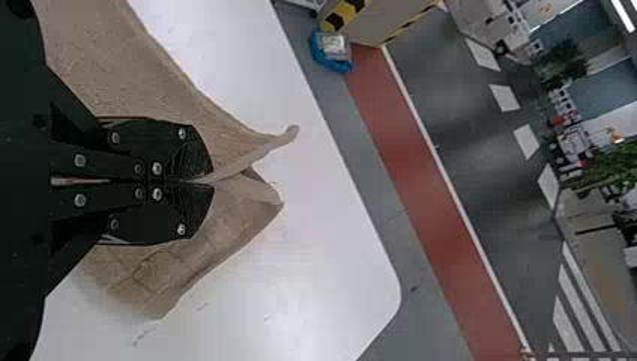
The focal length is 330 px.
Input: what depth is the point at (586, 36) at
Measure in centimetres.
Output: Roughly 1015.5 cm.
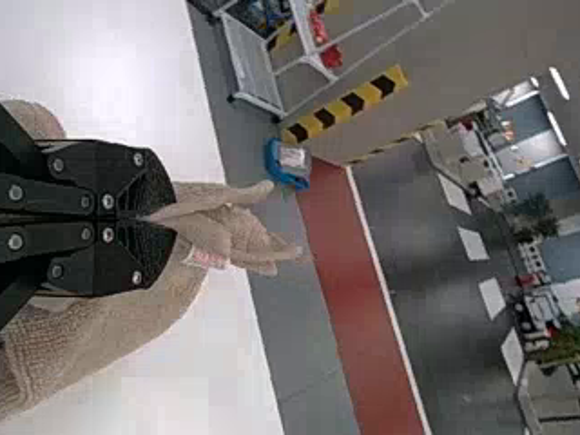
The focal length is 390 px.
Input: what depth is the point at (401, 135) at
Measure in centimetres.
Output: Roughly 271.1 cm.
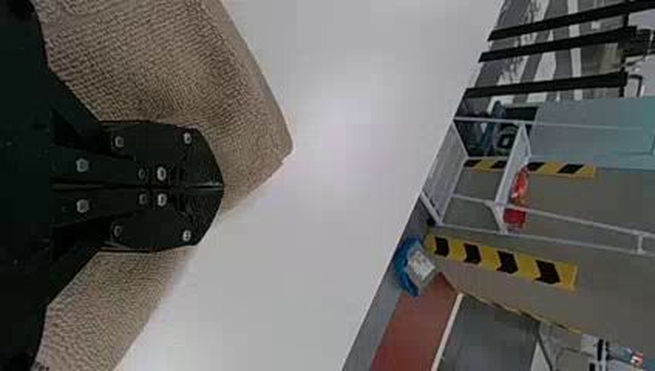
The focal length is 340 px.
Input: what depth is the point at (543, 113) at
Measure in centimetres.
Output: Roughly 225.4 cm.
